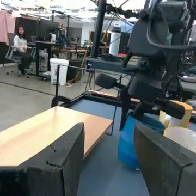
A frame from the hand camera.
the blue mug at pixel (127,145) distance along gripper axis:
19.6 centimeters
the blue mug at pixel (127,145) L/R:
right
